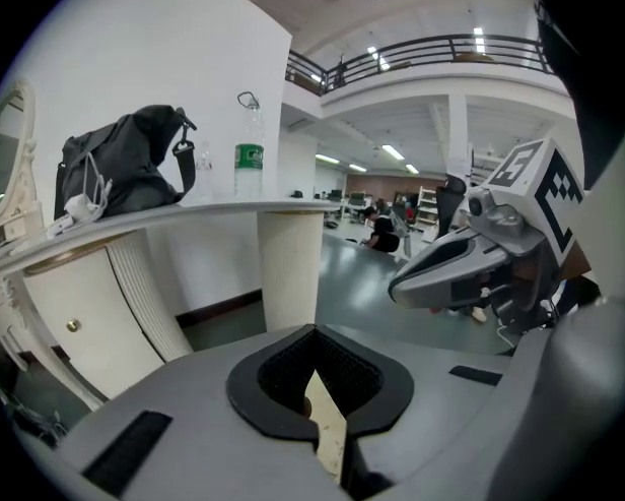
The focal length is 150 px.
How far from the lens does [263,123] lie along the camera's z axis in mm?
400

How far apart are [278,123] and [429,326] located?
5.963ft

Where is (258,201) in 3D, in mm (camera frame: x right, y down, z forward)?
(-136, -122, 361)

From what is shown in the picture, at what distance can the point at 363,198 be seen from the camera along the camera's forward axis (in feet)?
20.529

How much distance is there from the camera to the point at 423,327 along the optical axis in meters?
0.958

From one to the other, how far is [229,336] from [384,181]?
771.2 centimetres

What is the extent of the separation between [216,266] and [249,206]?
67.8cm

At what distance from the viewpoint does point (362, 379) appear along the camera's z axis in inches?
2.43

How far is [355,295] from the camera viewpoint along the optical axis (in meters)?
1.372

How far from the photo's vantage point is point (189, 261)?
712mm

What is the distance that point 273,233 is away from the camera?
56.8 centimetres

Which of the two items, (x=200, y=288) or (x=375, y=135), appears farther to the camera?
(x=375, y=135)

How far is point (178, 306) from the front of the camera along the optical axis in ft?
2.358

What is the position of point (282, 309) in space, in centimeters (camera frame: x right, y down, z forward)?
(-14.2, 28.1, 69.5)

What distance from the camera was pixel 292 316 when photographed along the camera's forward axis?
2.344 feet

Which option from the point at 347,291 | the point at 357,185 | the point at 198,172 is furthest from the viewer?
the point at 357,185

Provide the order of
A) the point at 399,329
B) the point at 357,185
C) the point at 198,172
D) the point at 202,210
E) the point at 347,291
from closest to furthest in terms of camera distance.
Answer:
the point at 202,210, the point at 198,172, the point at 399,329, the point at 347,291, the point at 357,185

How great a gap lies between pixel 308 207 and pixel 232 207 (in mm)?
234

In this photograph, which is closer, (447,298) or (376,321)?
(447,298)

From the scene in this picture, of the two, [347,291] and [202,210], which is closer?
[202,210]

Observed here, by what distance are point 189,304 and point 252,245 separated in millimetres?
556

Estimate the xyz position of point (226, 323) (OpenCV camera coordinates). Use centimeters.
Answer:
(-56.6, 48.6, 87.9)

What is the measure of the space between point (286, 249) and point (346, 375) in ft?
1.750
